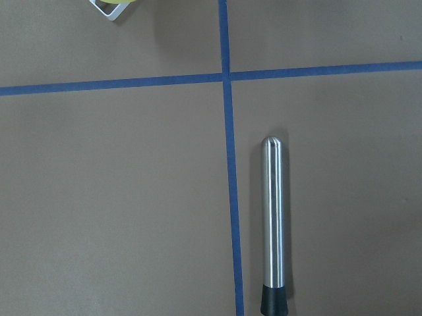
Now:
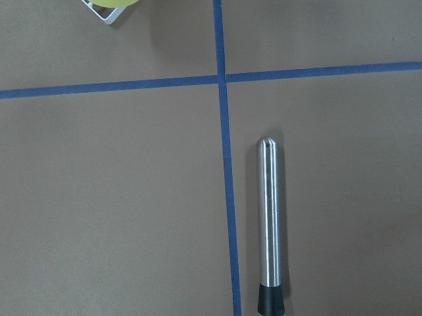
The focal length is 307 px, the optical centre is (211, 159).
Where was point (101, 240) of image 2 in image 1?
[103, 239]
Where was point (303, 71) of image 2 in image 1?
[309, 70]
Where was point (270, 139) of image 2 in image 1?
[274, 139]
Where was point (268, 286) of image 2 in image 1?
[271, 286]
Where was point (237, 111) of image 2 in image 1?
[242, 110]
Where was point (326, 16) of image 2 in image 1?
[333, 13]
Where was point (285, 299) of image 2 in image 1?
[288, 300]
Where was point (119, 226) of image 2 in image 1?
[121, 226]
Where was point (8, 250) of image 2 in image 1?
[8, 249]
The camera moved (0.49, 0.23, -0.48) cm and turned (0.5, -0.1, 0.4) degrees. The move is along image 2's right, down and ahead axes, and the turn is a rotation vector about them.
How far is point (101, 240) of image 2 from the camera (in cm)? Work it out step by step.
In image 1: (103, 239)
Lens distortion: small
With the camera's turn undone = (103, 239) rotated by (-0.5, 0.1, -0.4) degrees = (104, 243)
Parallax in x = 104 − 101 = 3 px, too small to triangulate
Depth by eye ≈ 37.9 cm
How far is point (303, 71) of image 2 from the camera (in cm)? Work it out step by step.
In image 1: (309, 70)
Lens distortion: small
With the camera's turn undone = (309, 70) rotated by (-0.5, 0.1, -0.4) degrees = (309, 72)
Parallax in x = 309 − 303 = 6 px, too small to triangulate
Depth by eye ≈ 36.3 cm
